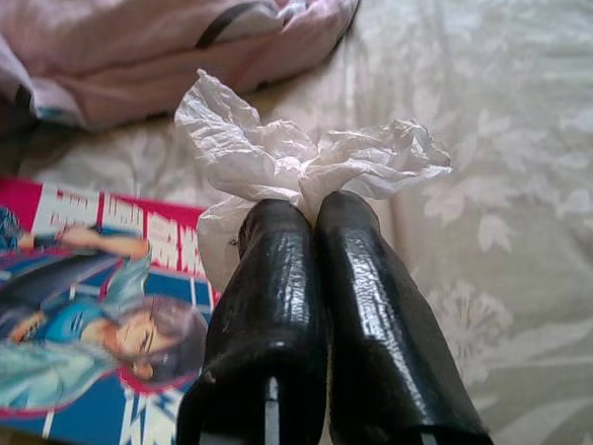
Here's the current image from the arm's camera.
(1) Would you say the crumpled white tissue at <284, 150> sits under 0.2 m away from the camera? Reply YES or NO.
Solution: YES
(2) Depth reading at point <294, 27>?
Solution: 0.358 m
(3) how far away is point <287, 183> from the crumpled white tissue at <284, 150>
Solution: 0.024 m
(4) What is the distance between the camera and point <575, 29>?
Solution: 0.424 m
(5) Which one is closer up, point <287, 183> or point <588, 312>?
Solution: Point <287, 183>
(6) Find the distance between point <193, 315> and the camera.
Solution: 0.234 m
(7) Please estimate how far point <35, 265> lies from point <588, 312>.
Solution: 0.344 m
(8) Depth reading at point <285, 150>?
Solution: 0.120 m
